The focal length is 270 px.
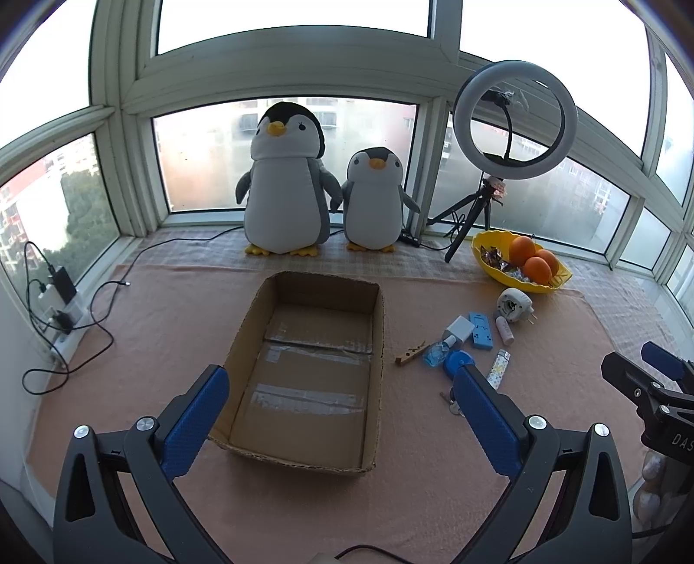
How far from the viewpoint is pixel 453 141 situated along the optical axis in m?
0.499

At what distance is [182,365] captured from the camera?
1.063 feet

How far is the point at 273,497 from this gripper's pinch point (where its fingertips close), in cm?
21.8

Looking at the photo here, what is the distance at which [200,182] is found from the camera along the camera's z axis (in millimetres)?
573

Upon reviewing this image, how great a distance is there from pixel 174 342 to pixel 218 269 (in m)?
0.181

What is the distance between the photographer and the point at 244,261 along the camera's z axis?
1.679 feet

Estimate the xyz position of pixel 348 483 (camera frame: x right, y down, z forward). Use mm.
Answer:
(7, 211, 235)

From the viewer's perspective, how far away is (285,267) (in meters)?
0.501

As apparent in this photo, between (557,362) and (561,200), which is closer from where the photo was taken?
(557,362)

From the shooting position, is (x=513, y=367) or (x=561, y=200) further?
(x=561, y=200)

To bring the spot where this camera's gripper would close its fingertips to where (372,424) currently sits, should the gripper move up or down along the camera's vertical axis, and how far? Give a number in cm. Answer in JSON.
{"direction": "down", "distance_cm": 10.5}

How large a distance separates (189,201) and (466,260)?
71.5 cm

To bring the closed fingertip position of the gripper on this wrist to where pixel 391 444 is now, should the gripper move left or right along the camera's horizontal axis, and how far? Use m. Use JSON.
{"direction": "right", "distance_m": 0.058}

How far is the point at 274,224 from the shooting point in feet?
1.608

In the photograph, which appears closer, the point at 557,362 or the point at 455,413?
the point at 455,413

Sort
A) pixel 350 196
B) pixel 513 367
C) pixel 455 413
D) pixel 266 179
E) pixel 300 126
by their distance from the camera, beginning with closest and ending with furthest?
pixel 455 413 < pixel 513 367 < pixel 300 126 < pixel 266 179 < pixel 350 196

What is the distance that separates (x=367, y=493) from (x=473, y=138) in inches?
26.32

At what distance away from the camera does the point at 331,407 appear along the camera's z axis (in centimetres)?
29.9

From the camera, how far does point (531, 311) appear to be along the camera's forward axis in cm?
39.5

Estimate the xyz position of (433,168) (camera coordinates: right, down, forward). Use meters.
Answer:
(0.192, -0.253, 0.499)

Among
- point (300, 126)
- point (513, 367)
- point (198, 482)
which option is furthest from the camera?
point (300, 126)

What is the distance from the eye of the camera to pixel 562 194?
56.0 centimetres

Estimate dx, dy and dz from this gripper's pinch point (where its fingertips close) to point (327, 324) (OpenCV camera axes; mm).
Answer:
(-22, 18, 266)

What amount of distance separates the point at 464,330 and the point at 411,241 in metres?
0.275

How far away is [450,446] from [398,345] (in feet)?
0.545

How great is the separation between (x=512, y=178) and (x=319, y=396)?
1.703 ft

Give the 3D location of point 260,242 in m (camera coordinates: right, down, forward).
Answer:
(-0.164, -0.094, 0.515)
